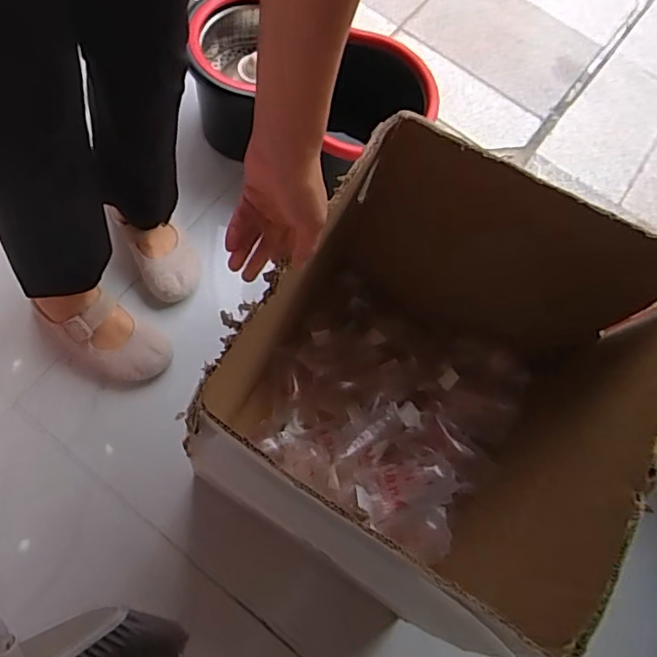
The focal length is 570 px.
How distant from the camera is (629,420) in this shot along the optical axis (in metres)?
0.613

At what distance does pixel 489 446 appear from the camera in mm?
837

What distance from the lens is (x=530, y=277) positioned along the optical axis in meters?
0.882

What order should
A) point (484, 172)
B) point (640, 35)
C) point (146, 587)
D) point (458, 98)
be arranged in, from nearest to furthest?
point (484, 172) < point (146, 587) < point (458, 98) < point (640, 35)

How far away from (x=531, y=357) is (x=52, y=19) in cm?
73.3

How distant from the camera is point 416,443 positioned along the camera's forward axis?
84.7cm

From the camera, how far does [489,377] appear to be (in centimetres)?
91.7

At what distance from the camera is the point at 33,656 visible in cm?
54.0

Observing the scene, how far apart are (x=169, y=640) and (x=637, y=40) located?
149.2 cm

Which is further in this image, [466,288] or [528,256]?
[466,288]

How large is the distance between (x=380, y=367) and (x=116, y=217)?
50.0cm

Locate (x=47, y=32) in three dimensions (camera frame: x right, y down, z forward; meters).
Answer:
(-0.266, -0.280, 0.496)

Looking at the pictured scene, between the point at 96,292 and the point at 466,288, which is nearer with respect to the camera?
the point at 96,292

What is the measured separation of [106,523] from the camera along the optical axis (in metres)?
0.811

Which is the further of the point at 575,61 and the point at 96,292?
the point at 575,61

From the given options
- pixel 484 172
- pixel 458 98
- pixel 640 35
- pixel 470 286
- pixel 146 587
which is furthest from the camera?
pixel 640 35

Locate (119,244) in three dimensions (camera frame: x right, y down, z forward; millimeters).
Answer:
(-362, -146, 936)

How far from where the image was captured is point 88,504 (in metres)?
0.818

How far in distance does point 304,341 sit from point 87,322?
0.347 meters

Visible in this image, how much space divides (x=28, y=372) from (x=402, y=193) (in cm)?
64.0

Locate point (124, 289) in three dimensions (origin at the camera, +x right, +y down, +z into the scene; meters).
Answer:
(-0.350, -0.067, 0.928)

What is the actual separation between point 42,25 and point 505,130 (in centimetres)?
95.1

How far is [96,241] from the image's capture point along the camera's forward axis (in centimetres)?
78.1
